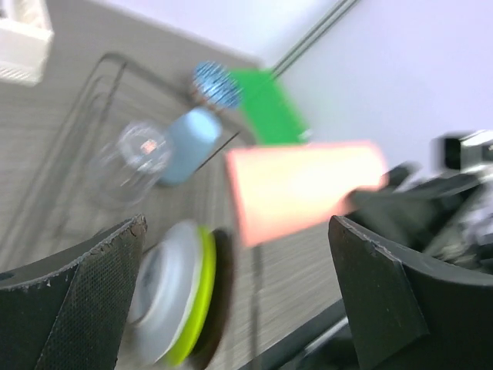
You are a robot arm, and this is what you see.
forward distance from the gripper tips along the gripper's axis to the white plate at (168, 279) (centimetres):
4
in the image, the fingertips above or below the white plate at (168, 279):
above
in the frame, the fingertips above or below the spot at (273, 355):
above
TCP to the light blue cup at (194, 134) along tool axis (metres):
0.22
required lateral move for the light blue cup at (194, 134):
left
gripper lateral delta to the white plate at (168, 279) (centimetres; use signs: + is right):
-7
